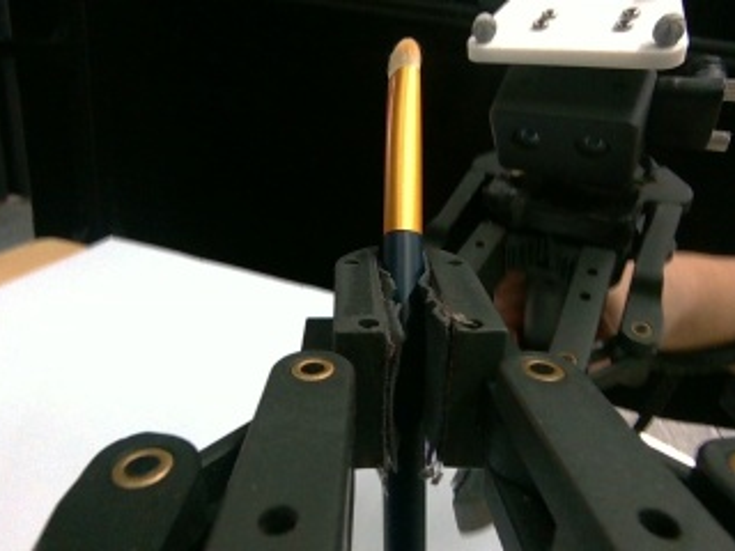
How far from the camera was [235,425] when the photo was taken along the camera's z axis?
34.8cm

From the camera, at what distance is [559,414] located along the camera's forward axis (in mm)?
63

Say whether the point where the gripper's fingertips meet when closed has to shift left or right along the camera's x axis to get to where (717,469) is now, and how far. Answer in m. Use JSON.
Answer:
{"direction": "right", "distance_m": 0.033}

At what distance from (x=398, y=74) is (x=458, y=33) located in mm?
1008

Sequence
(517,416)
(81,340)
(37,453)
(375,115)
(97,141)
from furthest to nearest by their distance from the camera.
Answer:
(97,141) → (375,115) → (81,340) → (37,453) → (517,416)

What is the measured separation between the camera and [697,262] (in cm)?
27.6

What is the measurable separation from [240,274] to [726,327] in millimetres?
451

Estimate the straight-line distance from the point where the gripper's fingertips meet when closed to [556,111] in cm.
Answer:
9.2

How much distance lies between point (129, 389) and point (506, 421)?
0.358m

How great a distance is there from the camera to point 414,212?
11.8 centimetres

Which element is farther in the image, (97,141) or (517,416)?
(97,141)

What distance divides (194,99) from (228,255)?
1.378ft

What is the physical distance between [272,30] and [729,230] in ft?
3.523

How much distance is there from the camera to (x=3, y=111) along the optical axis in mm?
2096

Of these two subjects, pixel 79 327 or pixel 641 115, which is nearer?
pixel 641 115

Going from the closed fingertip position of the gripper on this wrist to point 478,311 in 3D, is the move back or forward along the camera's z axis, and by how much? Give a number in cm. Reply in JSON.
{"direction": "back", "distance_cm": 3.0}

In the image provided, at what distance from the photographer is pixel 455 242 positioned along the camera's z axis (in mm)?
189

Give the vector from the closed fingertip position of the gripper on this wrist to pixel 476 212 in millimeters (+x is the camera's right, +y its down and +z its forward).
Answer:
(37, -32, 85)

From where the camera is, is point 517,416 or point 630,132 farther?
point 630,132

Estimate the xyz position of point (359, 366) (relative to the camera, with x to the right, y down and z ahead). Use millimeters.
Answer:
(-1, 15, 82)

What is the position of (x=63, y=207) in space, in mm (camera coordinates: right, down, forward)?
(-853, -190, 1365)

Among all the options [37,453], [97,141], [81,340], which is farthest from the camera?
[97,141]

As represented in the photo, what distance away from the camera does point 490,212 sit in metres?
0.193

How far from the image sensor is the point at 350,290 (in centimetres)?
9.5

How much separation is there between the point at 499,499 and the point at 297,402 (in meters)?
0.034

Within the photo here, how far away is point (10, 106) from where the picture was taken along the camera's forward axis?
2112 millimetres

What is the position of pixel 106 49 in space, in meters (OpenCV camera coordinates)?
(-0.667, -0.579, 1.248)
